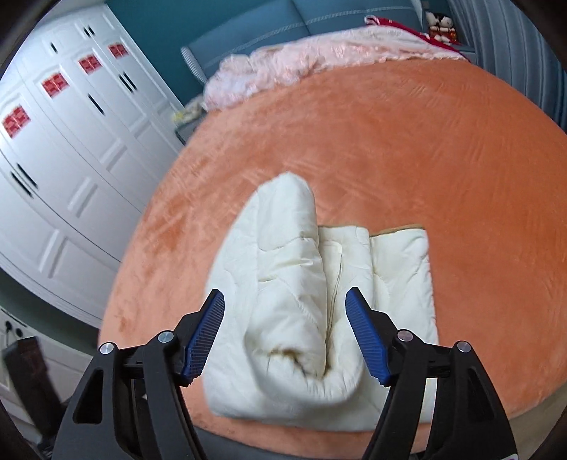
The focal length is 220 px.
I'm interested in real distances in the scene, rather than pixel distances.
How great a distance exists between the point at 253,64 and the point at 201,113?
2.278ft

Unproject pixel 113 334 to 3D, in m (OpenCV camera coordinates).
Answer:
(-0.498, 0.280, 0.455)

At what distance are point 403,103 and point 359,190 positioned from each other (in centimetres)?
41.1

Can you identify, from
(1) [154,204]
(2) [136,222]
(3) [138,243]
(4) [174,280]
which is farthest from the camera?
(2) [136,222]

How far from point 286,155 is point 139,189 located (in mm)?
1328

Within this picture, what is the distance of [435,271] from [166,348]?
0.317m

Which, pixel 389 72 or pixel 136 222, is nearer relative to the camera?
pixel 389 72

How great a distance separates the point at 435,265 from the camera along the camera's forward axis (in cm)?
25.8

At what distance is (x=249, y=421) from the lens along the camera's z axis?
0.237 meters

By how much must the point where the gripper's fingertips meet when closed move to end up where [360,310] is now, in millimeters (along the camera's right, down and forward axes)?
(34, -3, -35)

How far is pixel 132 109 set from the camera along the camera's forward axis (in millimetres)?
1231

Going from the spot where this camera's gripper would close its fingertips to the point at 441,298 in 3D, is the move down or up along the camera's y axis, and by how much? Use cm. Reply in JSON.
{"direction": "down", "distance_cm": 4.3}

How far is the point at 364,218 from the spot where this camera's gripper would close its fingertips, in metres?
0.271

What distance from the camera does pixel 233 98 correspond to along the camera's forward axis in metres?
1.155

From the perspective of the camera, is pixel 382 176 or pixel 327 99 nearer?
pixel 382 176

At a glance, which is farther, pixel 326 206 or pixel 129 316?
pixel 129 316

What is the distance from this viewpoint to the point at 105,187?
1.057 m

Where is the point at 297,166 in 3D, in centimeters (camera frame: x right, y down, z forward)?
(3.3, -17.5, 51.4)

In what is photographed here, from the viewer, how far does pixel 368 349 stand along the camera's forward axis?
7.8 centimetres

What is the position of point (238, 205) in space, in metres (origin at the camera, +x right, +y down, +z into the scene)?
(-0.111, -0.080, 0.524)

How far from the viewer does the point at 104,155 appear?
1038 mm

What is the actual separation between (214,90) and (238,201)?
3.970 ft

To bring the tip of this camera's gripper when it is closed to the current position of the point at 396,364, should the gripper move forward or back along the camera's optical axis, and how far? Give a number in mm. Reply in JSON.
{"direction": "back", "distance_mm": 68}

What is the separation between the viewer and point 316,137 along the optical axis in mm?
562

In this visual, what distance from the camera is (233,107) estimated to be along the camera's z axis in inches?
45.20

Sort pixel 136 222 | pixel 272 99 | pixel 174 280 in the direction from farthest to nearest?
1. pixel 136 222
2. pixel 272 99
3. pixel 174 280

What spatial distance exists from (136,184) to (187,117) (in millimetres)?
771
